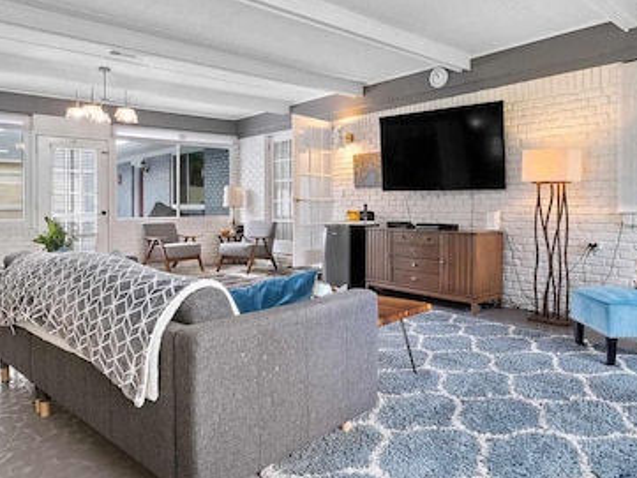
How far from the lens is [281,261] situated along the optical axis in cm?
763

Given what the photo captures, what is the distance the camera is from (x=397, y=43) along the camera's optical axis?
13.3ft

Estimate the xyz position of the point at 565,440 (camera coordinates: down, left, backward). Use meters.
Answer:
(0.85, -1.06, -2.03)

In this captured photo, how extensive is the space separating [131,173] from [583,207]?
7.56 metres

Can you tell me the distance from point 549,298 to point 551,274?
1.11 ft

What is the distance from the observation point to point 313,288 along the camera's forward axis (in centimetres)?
214

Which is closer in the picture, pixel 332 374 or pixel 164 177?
pixel 332 374

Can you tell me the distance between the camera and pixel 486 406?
93.7 inches

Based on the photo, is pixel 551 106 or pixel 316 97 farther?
pixel 316 97

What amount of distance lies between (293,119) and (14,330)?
4.19 meters

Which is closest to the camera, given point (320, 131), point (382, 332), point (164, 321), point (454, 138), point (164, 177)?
point (164, 321)

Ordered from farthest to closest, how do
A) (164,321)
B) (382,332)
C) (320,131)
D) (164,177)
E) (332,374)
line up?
1. (164,177)
2. (320,131)
3. (382,332)
4. (332,374)
5. (164,321)

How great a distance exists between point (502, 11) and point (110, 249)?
6110mm

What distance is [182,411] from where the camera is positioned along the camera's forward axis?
1.58 m

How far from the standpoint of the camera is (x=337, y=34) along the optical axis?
4.03 meters

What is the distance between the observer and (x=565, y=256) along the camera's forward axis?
4013mm

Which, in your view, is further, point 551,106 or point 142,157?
point 142,157

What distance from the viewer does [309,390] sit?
6.32 ft

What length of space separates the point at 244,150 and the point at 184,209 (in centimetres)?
140

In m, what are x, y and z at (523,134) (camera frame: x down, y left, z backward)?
(-0.98, -1.93, -4.30)

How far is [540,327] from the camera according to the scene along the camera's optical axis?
12.3 feet

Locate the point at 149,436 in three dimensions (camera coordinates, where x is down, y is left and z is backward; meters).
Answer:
(0.66, 0.55, -1.74)

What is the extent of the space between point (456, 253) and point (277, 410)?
2.94 meters
